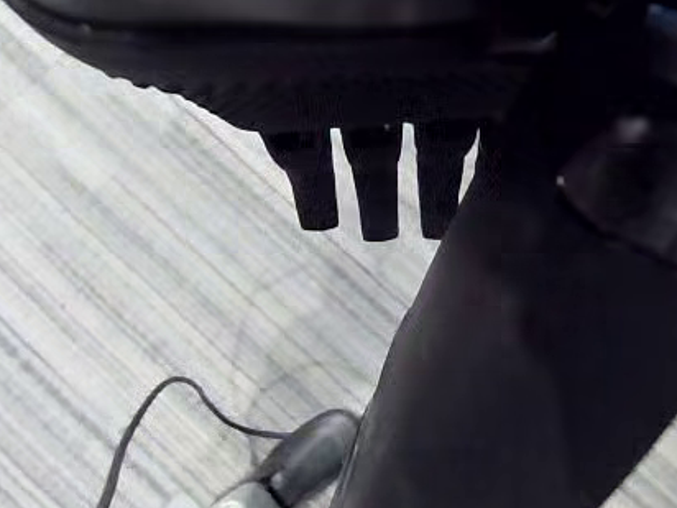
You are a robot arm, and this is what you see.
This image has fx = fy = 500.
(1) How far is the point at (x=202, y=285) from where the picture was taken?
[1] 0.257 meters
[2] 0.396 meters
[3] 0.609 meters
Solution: 3
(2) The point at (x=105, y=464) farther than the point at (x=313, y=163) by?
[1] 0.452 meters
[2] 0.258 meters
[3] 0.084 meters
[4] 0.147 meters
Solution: 1
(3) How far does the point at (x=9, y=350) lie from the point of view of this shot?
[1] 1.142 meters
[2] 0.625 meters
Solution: 2
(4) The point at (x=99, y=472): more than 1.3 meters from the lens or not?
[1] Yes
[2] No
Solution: 2
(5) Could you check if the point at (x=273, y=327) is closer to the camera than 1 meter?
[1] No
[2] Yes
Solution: 2
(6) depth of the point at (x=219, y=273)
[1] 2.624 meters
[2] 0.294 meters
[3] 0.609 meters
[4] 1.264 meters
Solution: 3
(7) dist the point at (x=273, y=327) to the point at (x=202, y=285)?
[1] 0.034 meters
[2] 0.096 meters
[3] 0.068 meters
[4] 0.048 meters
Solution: 2
